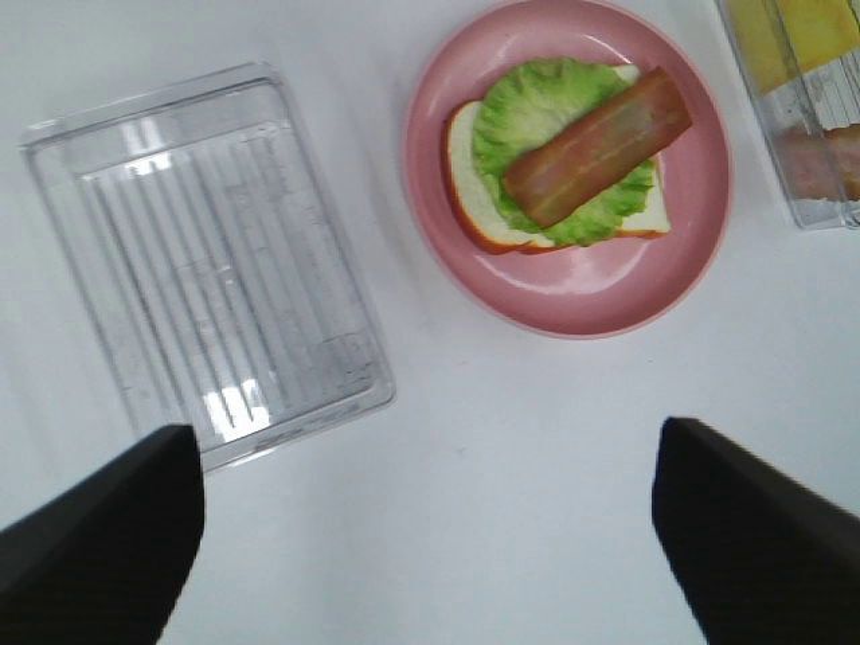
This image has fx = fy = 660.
**Question:** Check: the plate at 608,288 lies to the left of the end effector? (Y/N)
**Answer:** N

**Question:** how much further forward from the gripper tips to the plate at 608,288
In cm, please.
**Answer:** 29.6

